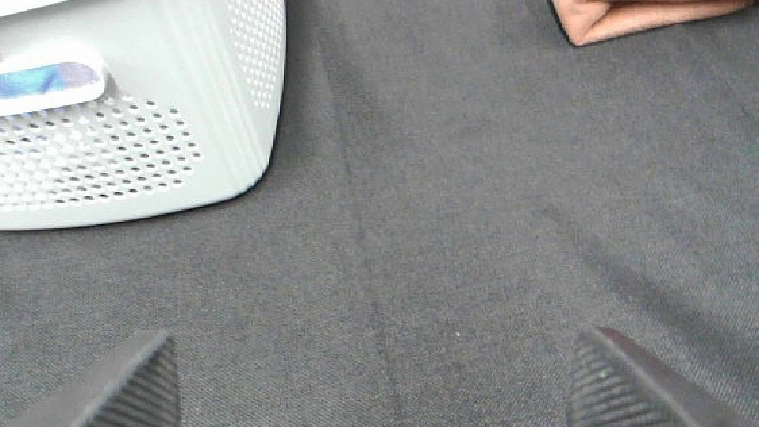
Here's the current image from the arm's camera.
What's the distance from my viewpoint to the basket seen at [115, 96]? Round it.

15 in

Figure out whether the basket seen at [115, 96] lies left or right of the hand.

left

